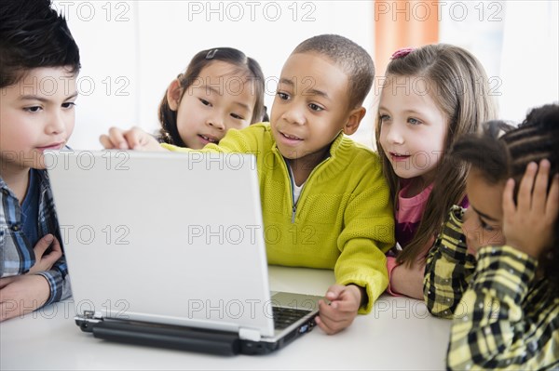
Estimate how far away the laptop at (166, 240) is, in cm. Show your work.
Opposite edges: (73, 297), (322, 297)
Actual span ≈ 33.1 cm
Span in the image = 322 - 73 = 249 px
Focal length ≈ 690 px
Depth = focal length × actual span / span in the image = 690 × 33.1 / 249 = 91.7 cm
